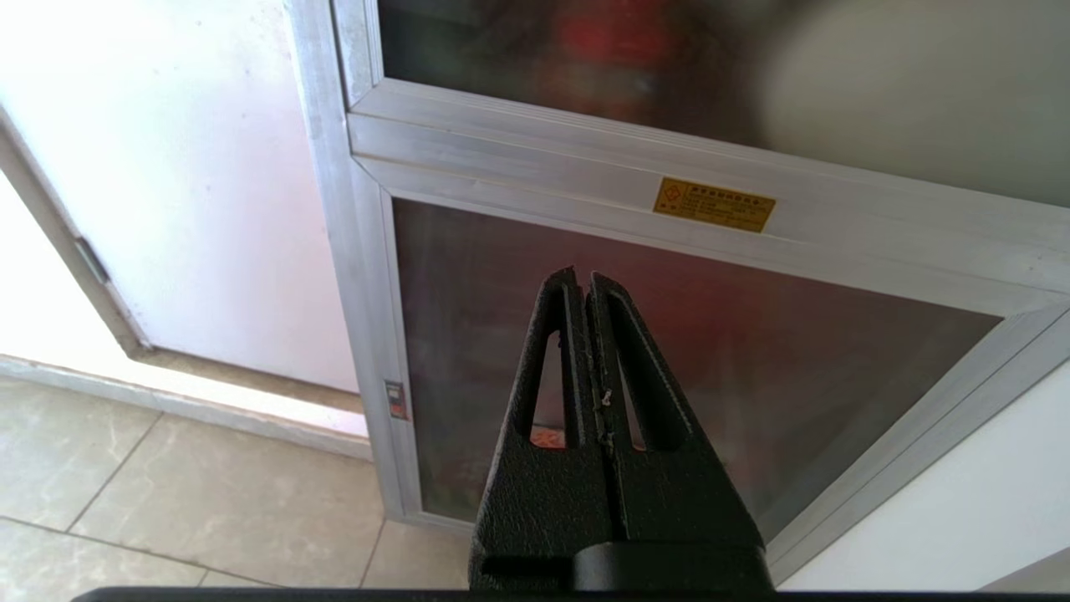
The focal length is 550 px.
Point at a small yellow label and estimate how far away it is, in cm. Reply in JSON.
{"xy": [713, 205], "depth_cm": 40.8}
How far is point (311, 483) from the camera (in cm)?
114.8
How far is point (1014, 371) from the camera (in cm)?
44.7
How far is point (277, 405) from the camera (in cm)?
112.2
